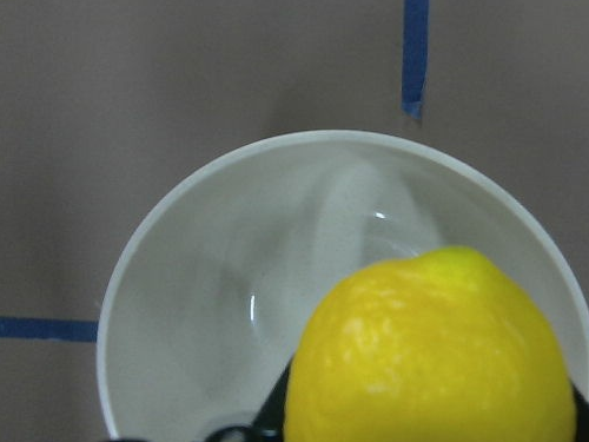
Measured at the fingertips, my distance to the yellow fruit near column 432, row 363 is 5 cm.
